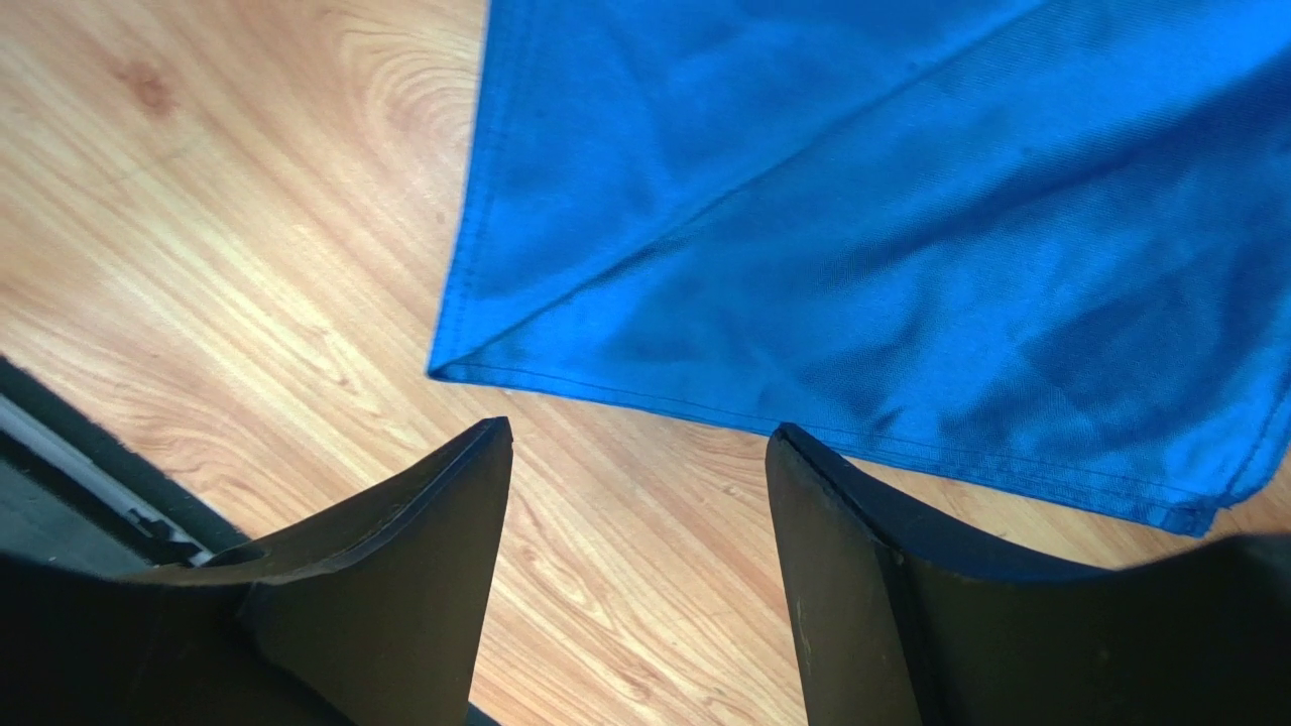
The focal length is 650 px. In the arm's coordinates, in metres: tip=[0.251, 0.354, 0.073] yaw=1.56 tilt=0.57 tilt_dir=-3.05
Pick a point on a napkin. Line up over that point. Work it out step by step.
Napkin: at (909, 196)
Going straight down, the gripper lands at: (649, 360)
Gap right in the picture: about 0.072 m
Gap up in the picture: about 0.049 m
Picture right, in the arm's axes = (cos(yaw), sin(yaw)) = (cos(1.56), sin(1.56)) = (0.011, 1.000)
Picture up, in the arm's axes = (-sin(yaw), cos(yaw)) = (-1.000, 0.011)
Move = gap right * picture right + gap up * picture up = 0.072 * (0.011, 1.000) + 0.049 * (-1.000, 0.011) = (-0.048, 0.073) m
Goal = tip + move = (0.251, 0.354) + (-0.048, 0.073) = (0.203, 0.427) m
Length of the move = sqrt((-0.048)^2 + 0.073^2) = 0.087 m
Lined up already (within 0.02 m)? 0.087 >= 0.02, so no
